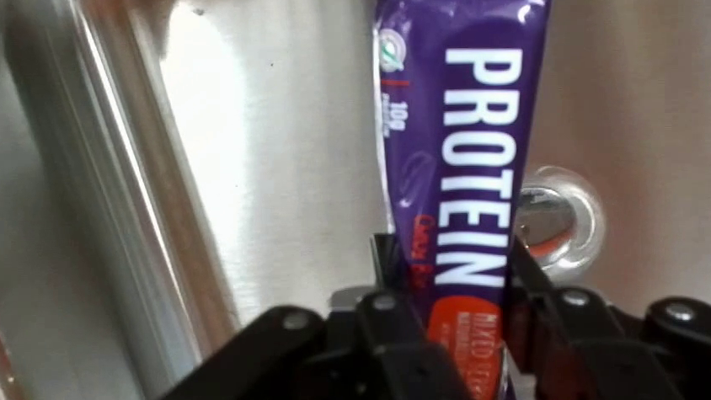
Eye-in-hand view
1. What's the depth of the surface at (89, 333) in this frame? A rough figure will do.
28 centimetres.
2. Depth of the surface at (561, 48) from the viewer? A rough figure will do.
I'd say 28 centimetres.
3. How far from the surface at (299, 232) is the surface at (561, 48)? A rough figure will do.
~15 centimetres
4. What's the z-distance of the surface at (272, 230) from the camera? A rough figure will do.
32 centimetres, roughly.
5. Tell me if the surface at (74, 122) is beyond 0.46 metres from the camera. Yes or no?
No
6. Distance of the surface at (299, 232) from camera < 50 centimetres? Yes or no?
Yes
